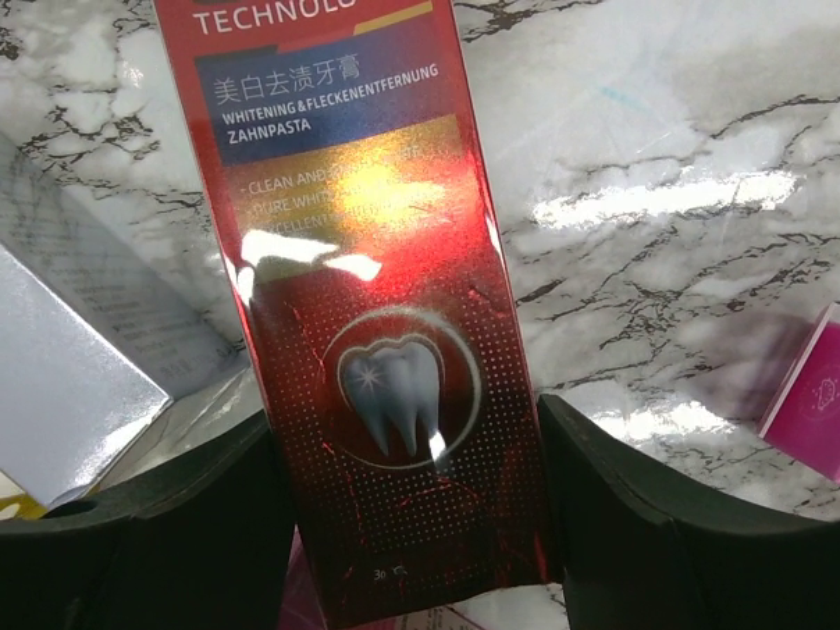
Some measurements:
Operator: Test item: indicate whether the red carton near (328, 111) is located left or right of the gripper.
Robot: Hmm, left.
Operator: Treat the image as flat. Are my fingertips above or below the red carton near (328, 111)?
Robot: The fingertips appear below the red carton near (328, 111) in the image.
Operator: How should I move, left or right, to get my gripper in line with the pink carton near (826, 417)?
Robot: Right, judging by the image.
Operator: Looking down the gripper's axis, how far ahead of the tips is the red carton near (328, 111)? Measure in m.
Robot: Still 0.019 metres.
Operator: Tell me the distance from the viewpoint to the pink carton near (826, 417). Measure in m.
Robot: About 0.129 metres.
